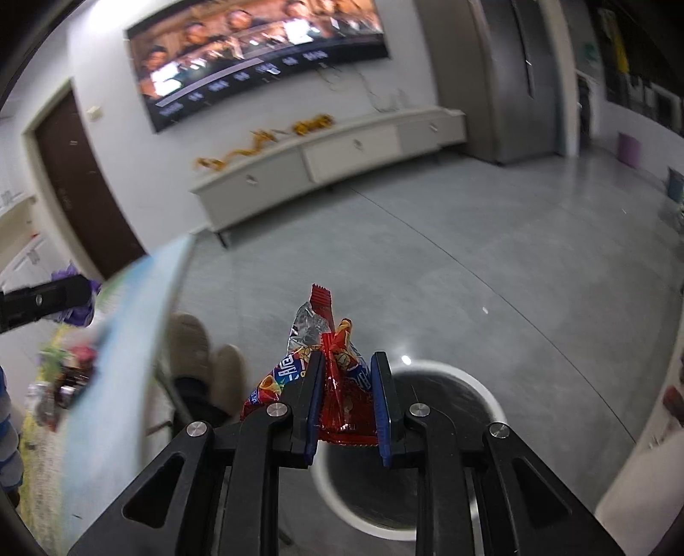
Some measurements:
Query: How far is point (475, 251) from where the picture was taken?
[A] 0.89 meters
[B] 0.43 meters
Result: [A]
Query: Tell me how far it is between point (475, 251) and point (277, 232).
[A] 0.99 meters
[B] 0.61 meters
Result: [A]
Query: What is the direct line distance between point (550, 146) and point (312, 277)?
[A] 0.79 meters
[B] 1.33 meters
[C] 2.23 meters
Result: [C]
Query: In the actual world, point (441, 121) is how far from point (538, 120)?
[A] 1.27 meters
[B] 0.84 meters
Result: [B]
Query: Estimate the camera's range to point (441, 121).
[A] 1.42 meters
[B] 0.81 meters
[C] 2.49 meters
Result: [A]
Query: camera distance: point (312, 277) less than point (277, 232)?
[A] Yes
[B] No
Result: [A]
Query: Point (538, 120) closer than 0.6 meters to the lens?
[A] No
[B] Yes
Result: [A]
